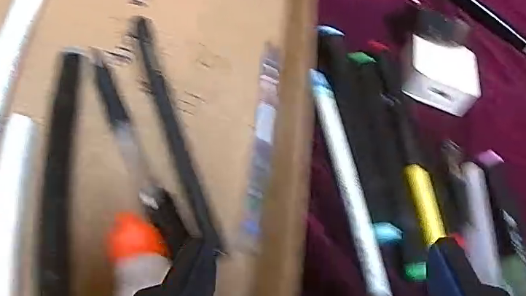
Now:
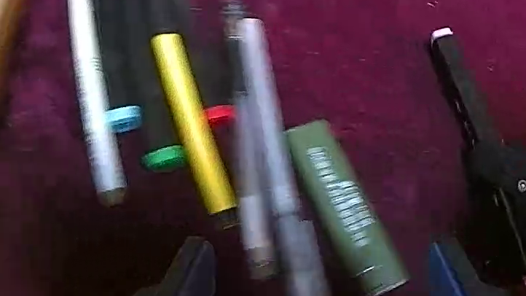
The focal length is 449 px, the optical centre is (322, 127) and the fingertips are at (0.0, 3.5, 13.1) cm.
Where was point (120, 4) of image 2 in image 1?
[369, 125]
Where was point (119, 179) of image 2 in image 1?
[385, 284]
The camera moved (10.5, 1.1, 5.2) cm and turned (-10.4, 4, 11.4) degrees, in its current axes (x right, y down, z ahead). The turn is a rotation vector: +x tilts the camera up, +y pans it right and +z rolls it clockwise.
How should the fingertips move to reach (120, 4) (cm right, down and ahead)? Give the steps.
In image 1: (369, 125)
Lens distortion: too large to triangulate
Depth ≈ 20.0 cm
Right of the camera ≈ -10.0 cm
Down from the camera ≈ -6.1 cm
From the fingertips = (right, down, depth) - fingertips = (-10.0, -6.1, 20.0) - (0.0, 3.5, 13.1) = (-10.0, -9.6, 6.9) cm
Between the fingers? no
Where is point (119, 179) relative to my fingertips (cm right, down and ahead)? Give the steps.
In image 1: (385, 284)
Lens distortion: too large to triangulate
Depth ≈ 16.1 cm
Right of the camera ≈ -7.9 cm
Down from the camera ≈ 2.0 cm
From the fingertips = (right, down, depth) - fingertips = (-7.9, 2.0, 16.1) - (0.0, 3.5, 13.1) = (-7.9, -1.5, 3.0) cm
Between the fingers? no
